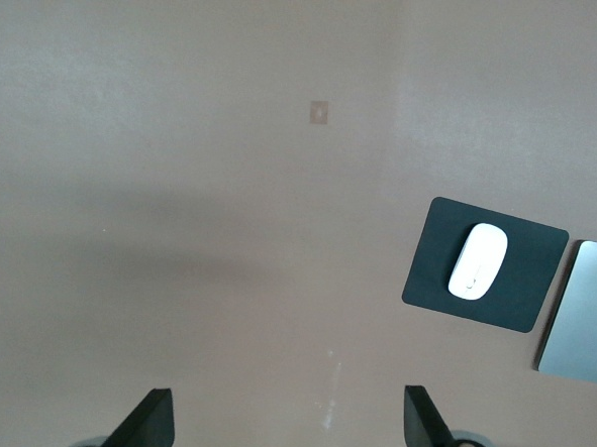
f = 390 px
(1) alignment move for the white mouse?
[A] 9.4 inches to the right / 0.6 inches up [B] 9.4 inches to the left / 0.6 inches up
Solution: [A]
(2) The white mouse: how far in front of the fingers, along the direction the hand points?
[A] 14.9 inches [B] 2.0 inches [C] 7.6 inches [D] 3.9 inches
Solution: [A]
